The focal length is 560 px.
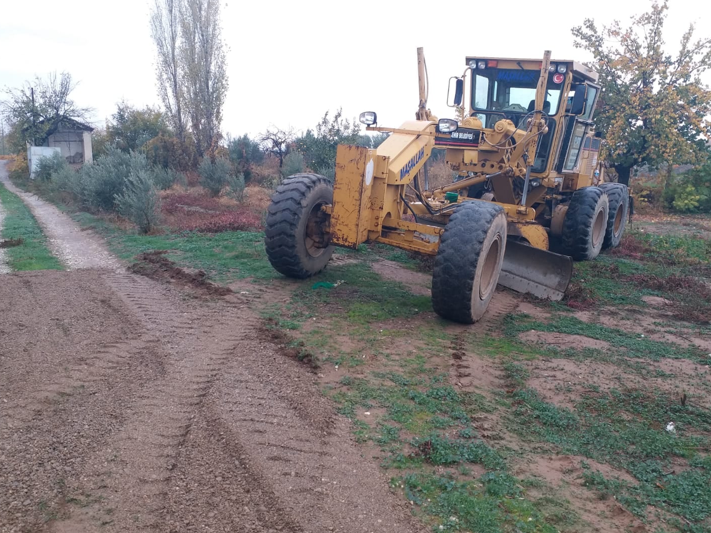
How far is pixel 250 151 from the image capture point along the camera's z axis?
25.6 meters

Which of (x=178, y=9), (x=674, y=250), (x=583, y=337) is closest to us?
(x=583, y=337)

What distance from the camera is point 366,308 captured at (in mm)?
6562

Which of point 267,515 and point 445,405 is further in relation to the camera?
point 445,405

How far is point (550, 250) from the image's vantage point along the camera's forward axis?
9796 mm

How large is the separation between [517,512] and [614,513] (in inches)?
21.8

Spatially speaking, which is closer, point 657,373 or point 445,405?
point 445,405

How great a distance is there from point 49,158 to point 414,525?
28.3 metres

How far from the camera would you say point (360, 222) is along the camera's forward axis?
20.5 feet

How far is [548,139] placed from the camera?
8.50 m

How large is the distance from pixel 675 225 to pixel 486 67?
10231mm

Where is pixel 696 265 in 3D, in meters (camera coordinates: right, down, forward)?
(5.89, -0.01, 9.87)

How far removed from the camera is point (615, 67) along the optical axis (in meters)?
18.1

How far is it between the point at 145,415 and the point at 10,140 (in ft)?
135

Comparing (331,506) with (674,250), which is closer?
(331,506)

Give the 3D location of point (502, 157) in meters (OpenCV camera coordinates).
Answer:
(2.08, -1.55, 8.02)

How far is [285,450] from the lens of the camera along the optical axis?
11.6 ft

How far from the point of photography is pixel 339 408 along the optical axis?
13.6 ft

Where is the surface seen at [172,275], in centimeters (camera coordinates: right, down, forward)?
(-256, 12, 786)

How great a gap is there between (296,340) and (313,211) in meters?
2.19

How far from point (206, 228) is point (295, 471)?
29.1 ft

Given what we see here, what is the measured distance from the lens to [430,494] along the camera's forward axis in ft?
10.5

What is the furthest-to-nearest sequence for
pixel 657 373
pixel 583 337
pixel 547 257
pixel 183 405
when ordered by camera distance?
pixel 547 257
pixel 583 337
pixel 657 373
pixel 183 405
